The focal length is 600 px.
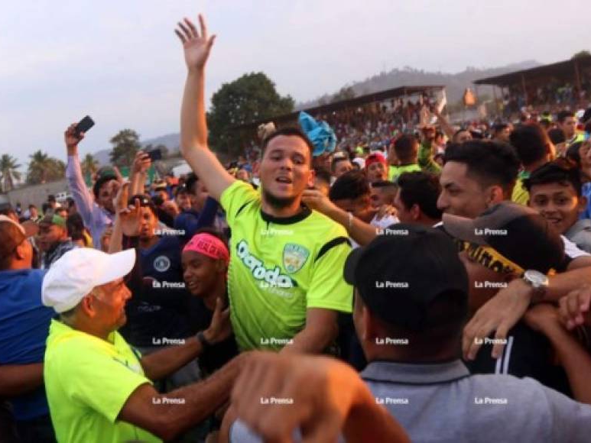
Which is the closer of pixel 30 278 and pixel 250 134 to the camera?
pixel 30 278

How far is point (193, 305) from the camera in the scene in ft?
12.1

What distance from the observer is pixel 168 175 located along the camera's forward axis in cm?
2372

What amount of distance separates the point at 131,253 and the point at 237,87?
167 ft

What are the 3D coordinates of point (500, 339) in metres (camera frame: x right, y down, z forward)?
(0.60, 0.34, 1.77)

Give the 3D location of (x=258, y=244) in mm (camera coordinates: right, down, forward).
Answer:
(-190, 114, 3034)

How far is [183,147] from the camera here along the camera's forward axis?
140 inches

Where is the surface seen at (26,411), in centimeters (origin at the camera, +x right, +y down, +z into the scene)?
(-142, 101, 313)

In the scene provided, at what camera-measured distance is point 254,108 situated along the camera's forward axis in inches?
2062

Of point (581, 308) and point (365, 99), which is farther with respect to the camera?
point (365, 99)

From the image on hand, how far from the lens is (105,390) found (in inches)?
88.3

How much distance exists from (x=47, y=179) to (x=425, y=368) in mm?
71302

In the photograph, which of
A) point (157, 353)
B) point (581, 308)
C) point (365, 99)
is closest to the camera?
point (581, 308)

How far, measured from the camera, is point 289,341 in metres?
2.81

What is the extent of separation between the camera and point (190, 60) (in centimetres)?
347

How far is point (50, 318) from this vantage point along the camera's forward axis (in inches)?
124

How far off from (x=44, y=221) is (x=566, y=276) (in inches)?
223

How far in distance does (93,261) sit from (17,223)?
53.5 inches

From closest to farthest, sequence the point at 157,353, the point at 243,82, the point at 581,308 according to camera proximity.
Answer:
the point at 581,308, the point at 157,353, the point at 243,82

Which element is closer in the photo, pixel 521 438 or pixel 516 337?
pixel 521 438

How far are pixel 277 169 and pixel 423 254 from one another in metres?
1.68

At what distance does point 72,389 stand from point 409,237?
4.94 feet

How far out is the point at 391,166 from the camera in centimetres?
791
